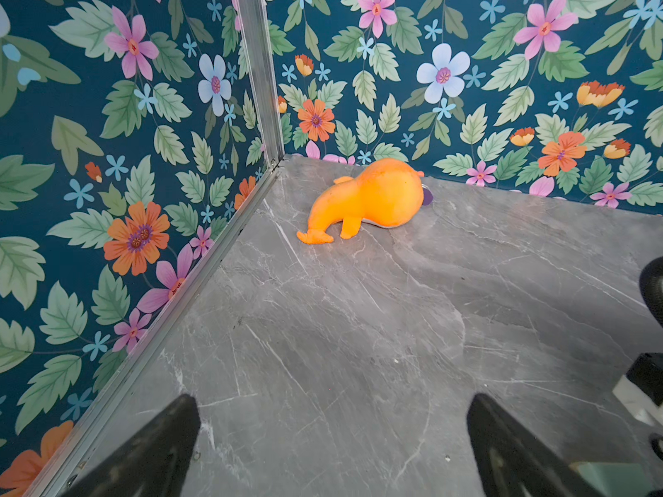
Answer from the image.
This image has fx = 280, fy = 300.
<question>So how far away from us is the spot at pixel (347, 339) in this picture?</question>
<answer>I'd say 36.7 cm.</answer>
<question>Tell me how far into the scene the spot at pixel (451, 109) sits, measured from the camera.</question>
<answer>Approximately 52.0 cm.</answer>
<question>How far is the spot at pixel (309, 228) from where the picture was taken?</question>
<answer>About 48.3 cm from the camera.</answer>
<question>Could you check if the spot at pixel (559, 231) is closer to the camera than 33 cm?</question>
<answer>no</answer>
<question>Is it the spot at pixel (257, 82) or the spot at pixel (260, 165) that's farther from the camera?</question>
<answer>The spot at pixel (260, 165) is deeper.</answer>
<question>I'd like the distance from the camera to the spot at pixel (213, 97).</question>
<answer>Roughly 49.1 cm.</answer>
